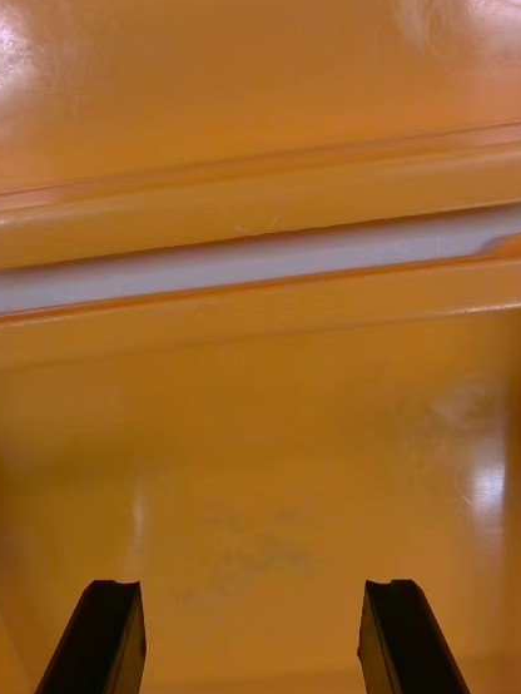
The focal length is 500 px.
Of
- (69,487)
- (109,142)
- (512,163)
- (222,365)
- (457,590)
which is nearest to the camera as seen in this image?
(512,163)

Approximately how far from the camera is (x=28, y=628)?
268 millimetres

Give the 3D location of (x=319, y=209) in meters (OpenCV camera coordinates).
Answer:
(0.016, -0.037, 0.133)

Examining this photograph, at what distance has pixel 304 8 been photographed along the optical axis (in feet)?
0.559

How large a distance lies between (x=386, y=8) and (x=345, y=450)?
17.6 cm

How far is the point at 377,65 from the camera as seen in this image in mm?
177

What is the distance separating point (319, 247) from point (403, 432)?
0.311 ft

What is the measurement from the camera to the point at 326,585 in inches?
10.24

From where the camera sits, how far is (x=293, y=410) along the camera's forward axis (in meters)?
0.224

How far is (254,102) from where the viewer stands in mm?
180

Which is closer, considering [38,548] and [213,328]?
[213,328]

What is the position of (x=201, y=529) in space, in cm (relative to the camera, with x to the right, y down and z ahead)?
(-3.0, 9.2, 24.6)

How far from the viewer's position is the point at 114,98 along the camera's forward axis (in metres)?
0.179

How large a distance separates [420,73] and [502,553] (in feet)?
0.753

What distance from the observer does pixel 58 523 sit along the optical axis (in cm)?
24.4

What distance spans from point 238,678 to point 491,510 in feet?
0.573

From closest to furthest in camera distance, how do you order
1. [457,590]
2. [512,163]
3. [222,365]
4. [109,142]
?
[512,163]
[109,142]
[222,365]
[457,590]

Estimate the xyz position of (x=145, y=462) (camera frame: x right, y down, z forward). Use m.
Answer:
(-0.054, 0.055, 0.232)

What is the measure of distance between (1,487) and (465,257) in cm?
22.7

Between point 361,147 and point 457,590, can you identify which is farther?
point 457,590

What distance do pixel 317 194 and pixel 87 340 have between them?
0.251 ft

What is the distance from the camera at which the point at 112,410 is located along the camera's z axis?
0.730ft
